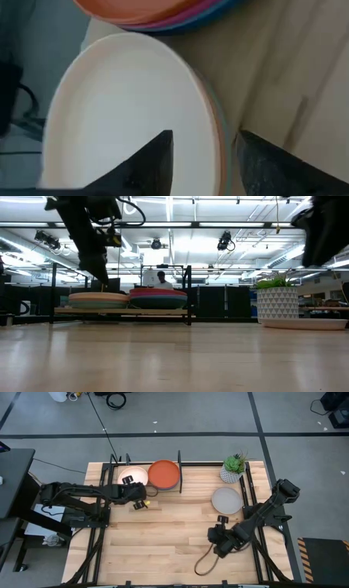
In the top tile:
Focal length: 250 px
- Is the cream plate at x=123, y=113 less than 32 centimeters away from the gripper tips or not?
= yes
